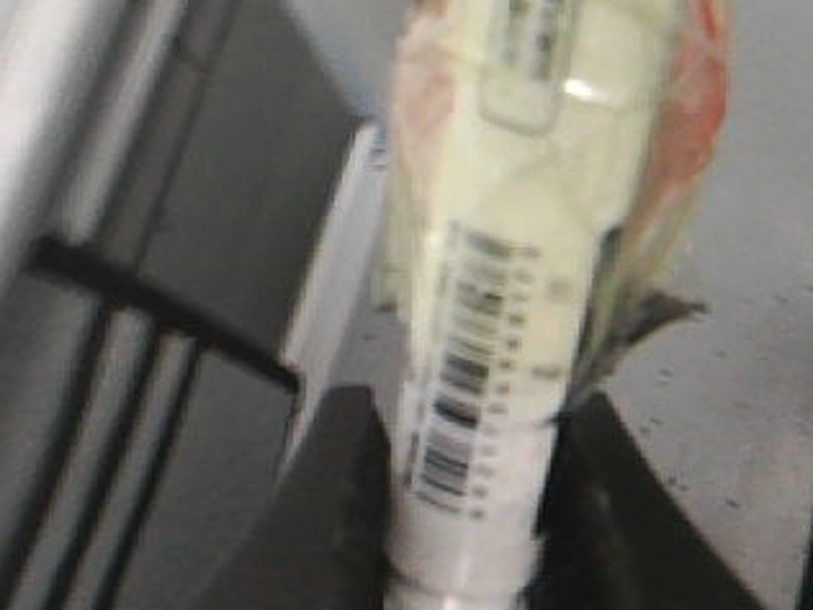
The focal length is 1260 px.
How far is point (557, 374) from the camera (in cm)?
9.5
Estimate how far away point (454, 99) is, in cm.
9.1
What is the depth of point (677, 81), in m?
0.091
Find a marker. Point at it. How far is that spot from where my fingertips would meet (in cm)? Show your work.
Where the fingertips would meet: pixel (465, 484), depth: about 11.6 cm
Marker: pixel (562, 60), depth: about 8.7 cm
Ahead = object depth - fingertip depth = 8.7 - 11.6 = -2.9 cm
Right of the fingertips: about 0.7 cm
Down from the fingertips: about -3.7 cm
Straight-line distance = sqrt(ahead^2 + right^2 + down^2) = sqrt((-2.9)^2 + 0.7^2 + (-3.7)^2) = 4.8 cm
